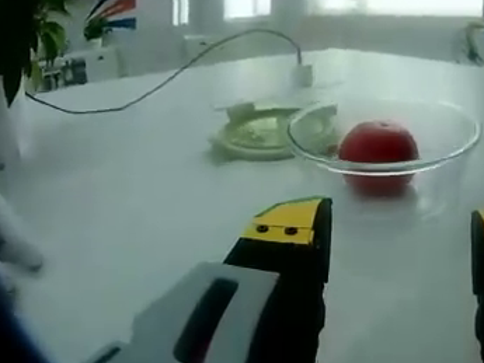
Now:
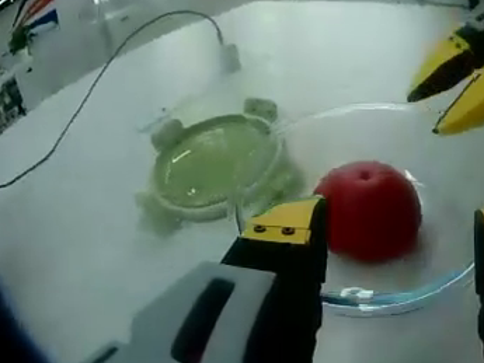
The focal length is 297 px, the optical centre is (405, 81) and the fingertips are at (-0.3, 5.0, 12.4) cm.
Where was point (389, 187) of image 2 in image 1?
[401, 134]
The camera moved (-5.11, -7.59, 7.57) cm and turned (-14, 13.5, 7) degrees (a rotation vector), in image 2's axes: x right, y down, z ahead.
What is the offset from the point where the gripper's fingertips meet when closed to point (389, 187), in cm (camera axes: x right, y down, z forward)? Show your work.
Same point in image 1: (401, 134)
Lens distortion: small
Corrected for the turn = (401, 134) rotated by (14, -13.5, -7) degrees = (332, 66)
Shift in y = 66 − 187 = -121 px
Pixels from centre = 66 − 81 = -15 px
Depth = (focal length × move down − pixels from centre × move ahead) / shift = (297 × (-7.59) − (-15) × 7.57) / (-121) = (-2254.23 − (-113.55)) / (-121) = -2140.68 / (-121) = 17.7 cm
Right of the camera ≈ -1.0 cm
Down from the camera ≈ 6.6 cm
From the fingertips = (right, down, depth) − fingertips = (-1.0, 6.6, 17.7) − (-0.3, 5.0, 12.4) = (-0.7, 1.6, 5.3) cm
If I closed now, would that point be between the fingertips? no
